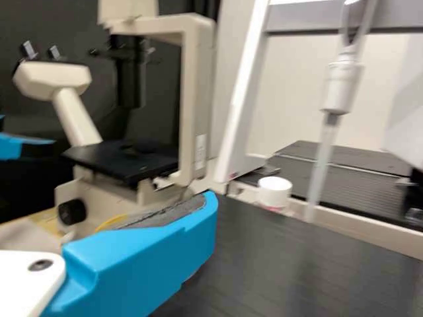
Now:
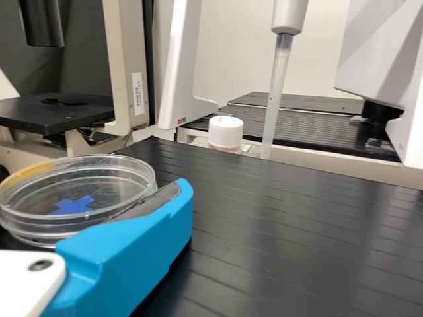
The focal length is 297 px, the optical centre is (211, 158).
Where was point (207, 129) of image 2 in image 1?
[255, 184]
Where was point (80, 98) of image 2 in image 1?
[148, 145]
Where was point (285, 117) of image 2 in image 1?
[330, 175]
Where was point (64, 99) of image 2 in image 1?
[136, 146]
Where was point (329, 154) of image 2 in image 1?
[372, 221]
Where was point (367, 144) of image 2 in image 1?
[412, 216]
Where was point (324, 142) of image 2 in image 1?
[368, 208]
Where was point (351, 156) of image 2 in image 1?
[394, 226]
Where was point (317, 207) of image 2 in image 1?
[355, 279]
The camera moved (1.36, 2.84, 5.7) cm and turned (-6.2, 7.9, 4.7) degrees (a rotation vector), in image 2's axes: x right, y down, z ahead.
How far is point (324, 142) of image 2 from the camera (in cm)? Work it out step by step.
Match in image 1: (368, 208)
Lens distortion: small
Corrected for the turn = (368, 208) rotated by (6.2, -7.9, -4.7) degrees = (320, 163)
Shift in y = 163 − 142 = 21 px
Pixels from centre = 163 − 158 = 5 px
Depth = (focal length × move down − pixels from centre × move ahead) / shift = (297 × 2.84 − 5 × 5.7) / 21 = (843.48 − 28.5) / 21 = 814.98 / 21 = 38.8 cm
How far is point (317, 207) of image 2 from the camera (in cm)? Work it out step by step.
Match in image 1: (355, 279)
Lens distortion: small
Corrected for the turn = (355, 279) rotated by (6.2, -7.9, -4.7) degrees = (311, 228)
Shift in y = 228 − 207 = 21 px
Pixels from centre = 228 − 158 = 70 px
Depth = (focal length × move down − pixels from centre × move ahead) / shift = (297 × 2.84 − 70 × 5.7) / 21 = (843.48 − 399) / 21 = 444.48 / 21 = 21.2 cm
